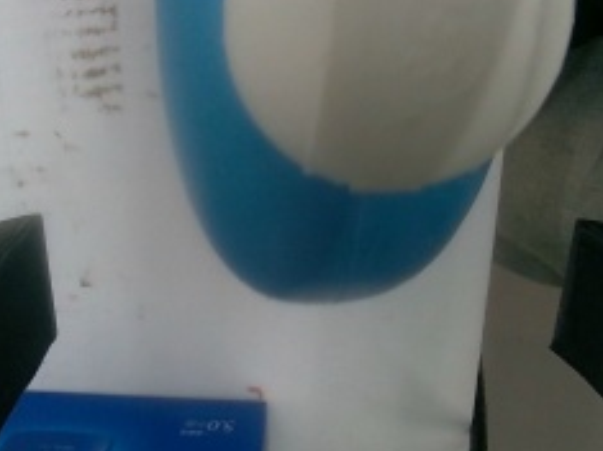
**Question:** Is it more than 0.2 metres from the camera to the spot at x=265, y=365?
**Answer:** Yes.

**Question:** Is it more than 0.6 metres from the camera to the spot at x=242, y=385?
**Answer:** No.

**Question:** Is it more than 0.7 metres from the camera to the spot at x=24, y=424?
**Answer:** No.

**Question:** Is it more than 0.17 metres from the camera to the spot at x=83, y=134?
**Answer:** Yes.

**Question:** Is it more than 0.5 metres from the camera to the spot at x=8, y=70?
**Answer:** No.

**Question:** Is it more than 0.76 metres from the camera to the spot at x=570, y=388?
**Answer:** Yes.

